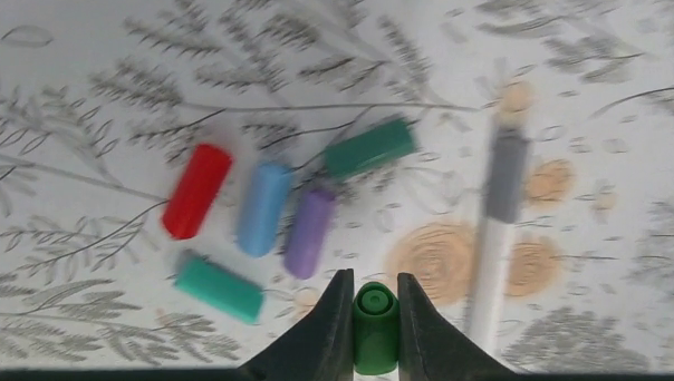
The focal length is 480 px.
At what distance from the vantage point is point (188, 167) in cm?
15.6

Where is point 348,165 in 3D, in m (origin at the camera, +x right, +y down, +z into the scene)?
(0.004, -0.008, 0.159)

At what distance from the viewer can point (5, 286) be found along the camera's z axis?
168mm

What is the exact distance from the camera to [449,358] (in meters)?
0.08

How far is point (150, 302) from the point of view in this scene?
17.7cm

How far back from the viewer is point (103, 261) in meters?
0.17

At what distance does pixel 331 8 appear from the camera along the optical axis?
150 mm

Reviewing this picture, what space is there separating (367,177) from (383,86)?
0.03 metres

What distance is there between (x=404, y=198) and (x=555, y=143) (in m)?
0.06

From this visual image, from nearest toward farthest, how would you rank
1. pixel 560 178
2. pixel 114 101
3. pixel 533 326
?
pixel 114 101, pixel 560 178, pixel 533 326

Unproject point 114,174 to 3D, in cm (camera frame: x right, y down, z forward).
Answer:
(-6.9, -0.5, 15.9)

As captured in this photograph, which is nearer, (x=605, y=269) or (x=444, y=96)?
(x=444, y=96)

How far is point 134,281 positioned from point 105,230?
2.1cm

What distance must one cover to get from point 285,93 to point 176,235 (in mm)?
57

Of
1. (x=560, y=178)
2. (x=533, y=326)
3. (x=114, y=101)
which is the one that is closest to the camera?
(x=114, y=101)

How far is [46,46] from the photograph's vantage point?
14.4 cm

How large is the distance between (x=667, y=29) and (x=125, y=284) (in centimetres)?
21.4

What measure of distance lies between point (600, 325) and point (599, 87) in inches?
4.55

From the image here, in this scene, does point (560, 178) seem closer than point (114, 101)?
No

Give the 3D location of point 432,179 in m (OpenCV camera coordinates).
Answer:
(0.035, -0.004, 0.175)

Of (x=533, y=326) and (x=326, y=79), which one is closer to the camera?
(x=326, y=79)

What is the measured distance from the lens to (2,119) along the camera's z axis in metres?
0.15

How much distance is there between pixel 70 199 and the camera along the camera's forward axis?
16.0cm
